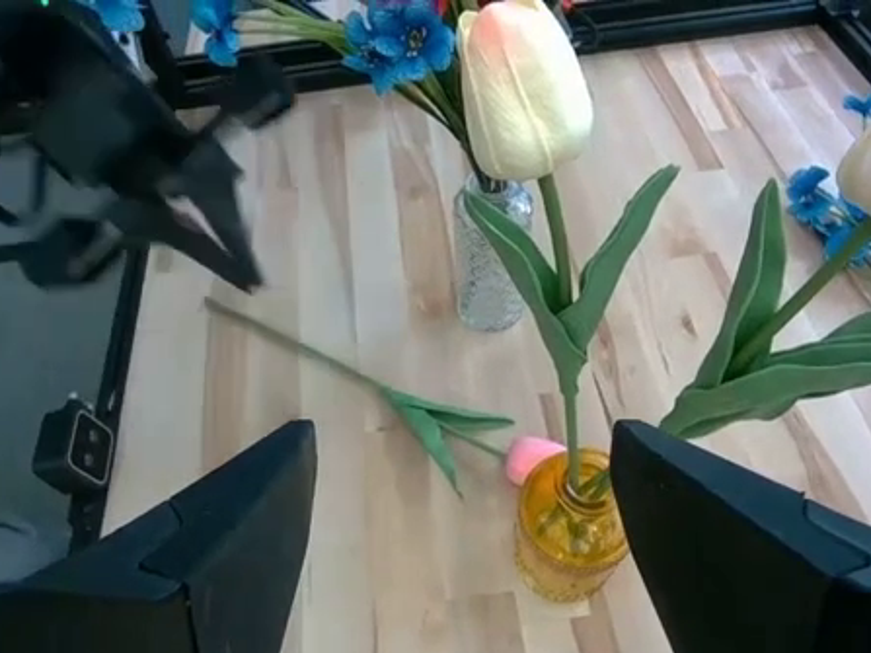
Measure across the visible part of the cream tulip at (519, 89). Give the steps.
Physical size ≈ 3.0 cm
Endpoints: (464, 97), (582, 81)
Size in the image = √((582 − 464)² + (97 − 81)²) = 119 px
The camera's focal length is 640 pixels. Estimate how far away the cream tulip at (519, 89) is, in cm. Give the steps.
Depth = focal length × physical size / size in the image = 640 × 3.0 / 119 = 16.1 cm
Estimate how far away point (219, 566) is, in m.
0.066
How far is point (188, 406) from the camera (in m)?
0.486
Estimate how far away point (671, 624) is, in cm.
8.8
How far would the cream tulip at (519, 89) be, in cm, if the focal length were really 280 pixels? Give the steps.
Depth = focal length × physical size / size in the image = 280 × 3.0 / 119 = 7.1 cm
